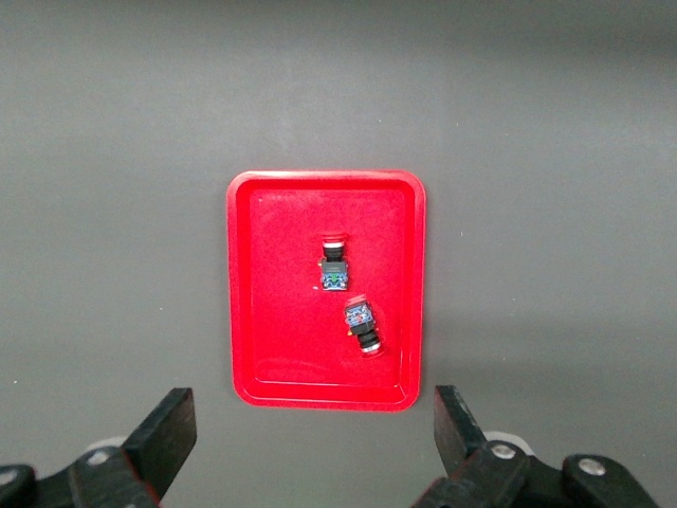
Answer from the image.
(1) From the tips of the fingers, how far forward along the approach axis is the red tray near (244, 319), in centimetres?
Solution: Looks like 42.2 cm.
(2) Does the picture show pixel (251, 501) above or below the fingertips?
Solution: In the picture, pixel (251, 501) is below the fingertips.
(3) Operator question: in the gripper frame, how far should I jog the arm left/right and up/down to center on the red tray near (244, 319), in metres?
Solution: Move 0.130 m left and 0.062 m down.
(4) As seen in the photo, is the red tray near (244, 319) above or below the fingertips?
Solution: The red tray near (244, 319) appears above the fingertips in the photo.
